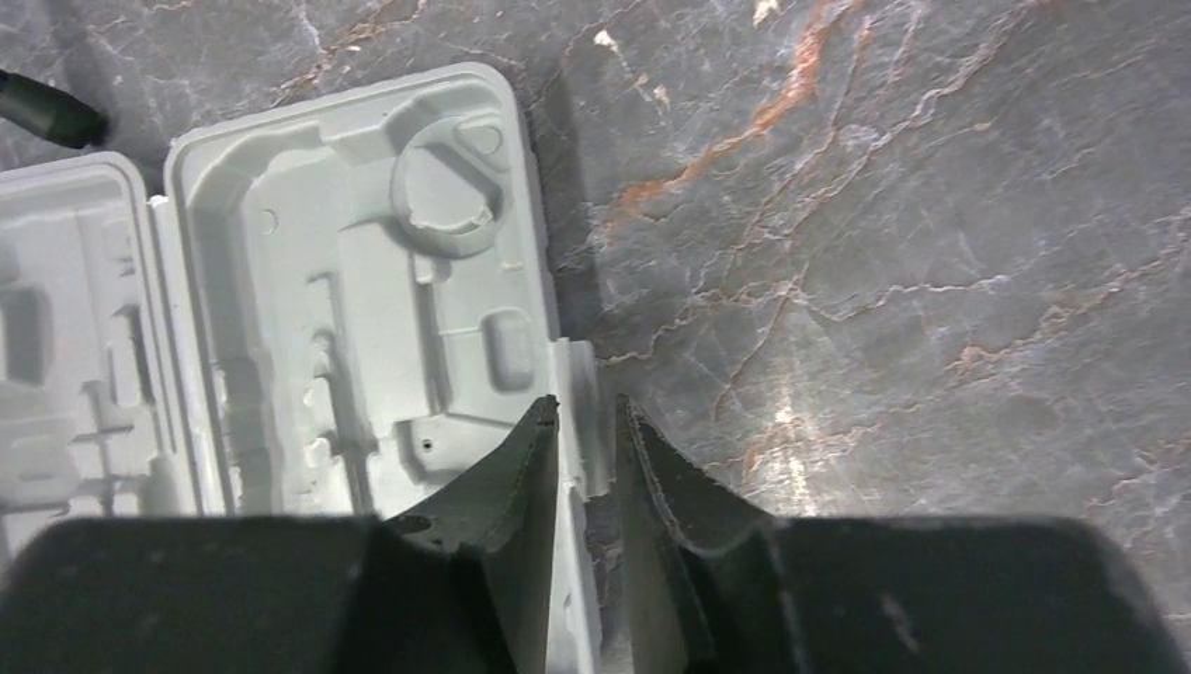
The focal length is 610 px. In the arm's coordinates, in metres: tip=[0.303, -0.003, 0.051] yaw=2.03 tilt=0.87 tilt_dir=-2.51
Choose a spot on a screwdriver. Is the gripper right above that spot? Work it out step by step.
Screwdriver: pixel (38, 106)
Going straight down, the gripper lands at: (603, 398)
Error right in the picture ≈ -0.196 m
Error up in the picture ≈ 0.096 m
Picture right, in the arm's axes = (cos(yaw), sin(yaw)) = (cos(2.03), sin(2.03)) = (-0.443, 0.896)
Picture up, in the arm's axes = (-sin(yaw), cos(yaw)) = (-0.896, -0.443)
Move = error right · picture right + error up · picture up = -0.196 · (-0.443, 0.896) + 0.096 · (-0.896, -0.443) = (0.001, -0.218) m
New position = tip + move = (0.303, -0.003) + (0.001, -0.218) = (0.304, -0.221) m
Length of the move = √(0.001² + (-0.218)²) = 0.218 m
Lined up (within 0.02 m)? 0.218 ≥ 0.02, so no
